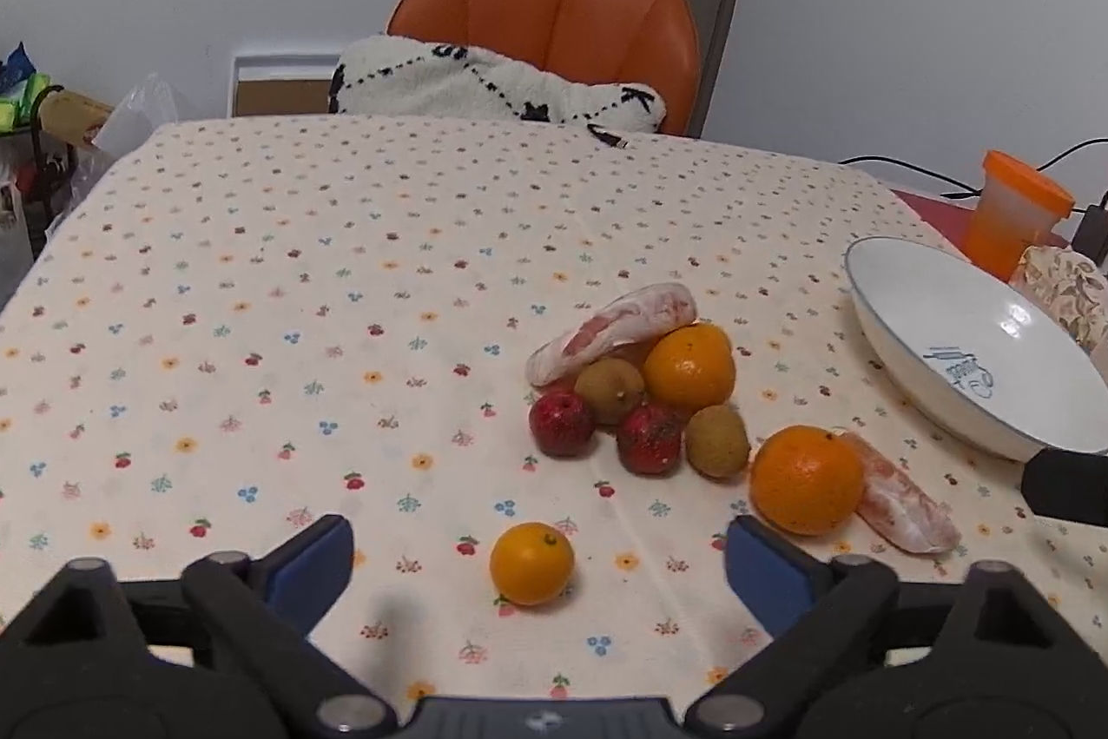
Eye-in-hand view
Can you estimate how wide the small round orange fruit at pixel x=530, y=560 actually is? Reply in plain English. A grasp on the small round orange fruit at pixel x=530, y=560 requires a jaw opening of about 24 mm.
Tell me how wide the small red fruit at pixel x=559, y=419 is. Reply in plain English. The real-world width of the small red fruit at pixel x=559, y=419 is close to 23 mm.
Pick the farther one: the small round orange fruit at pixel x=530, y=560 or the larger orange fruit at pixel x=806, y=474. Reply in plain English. Comparing how far the small round orange fruit at pixel x=530, y=560 and the larger orange fruit at pixel x=806, y=474 are from the camera, the farther is the larger orange fruit.
